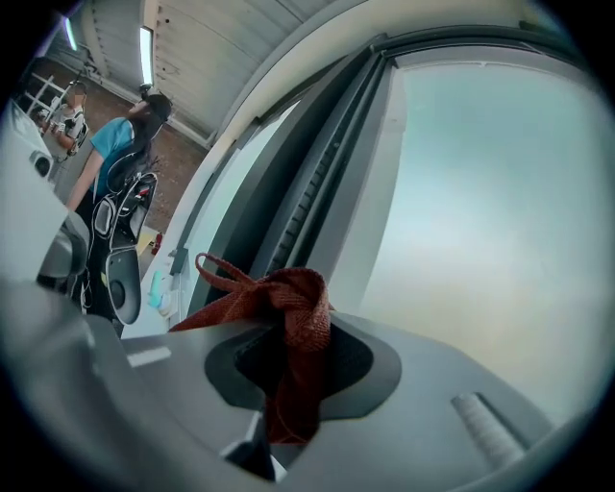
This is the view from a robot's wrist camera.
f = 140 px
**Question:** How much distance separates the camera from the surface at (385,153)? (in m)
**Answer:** 0.192

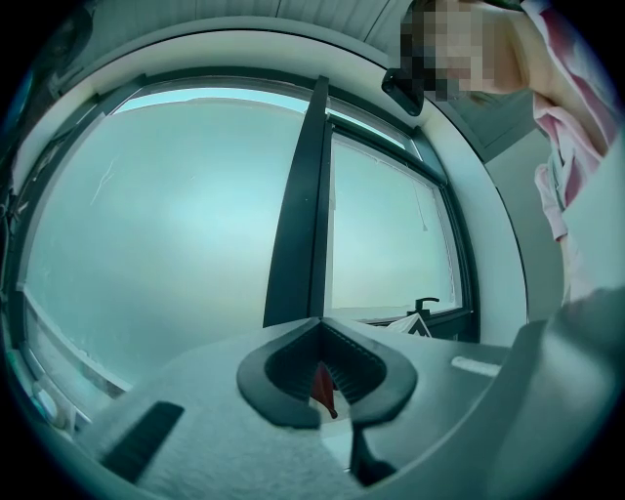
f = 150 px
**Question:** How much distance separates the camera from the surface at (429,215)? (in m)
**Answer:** 0.714

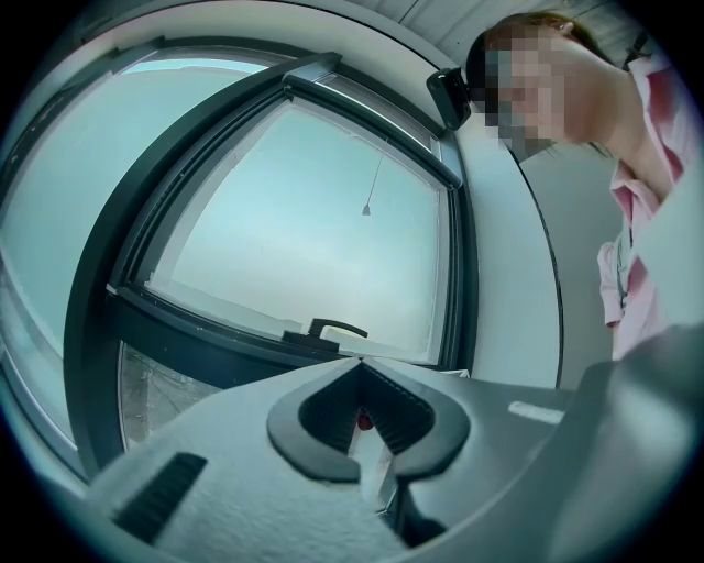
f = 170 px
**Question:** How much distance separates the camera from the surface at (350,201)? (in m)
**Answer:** 0.462

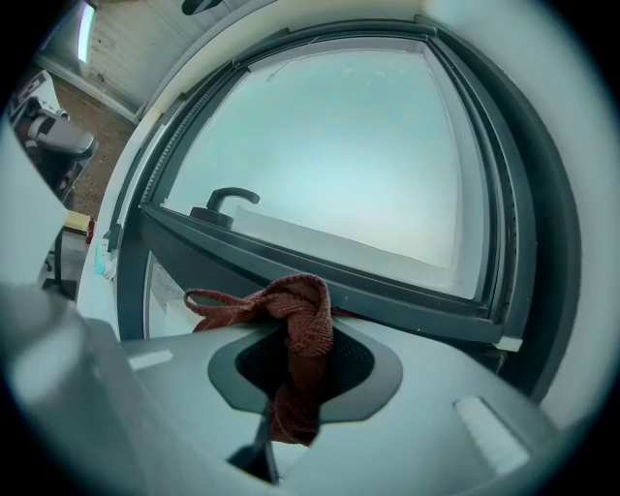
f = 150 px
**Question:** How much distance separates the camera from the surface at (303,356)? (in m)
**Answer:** 0.076

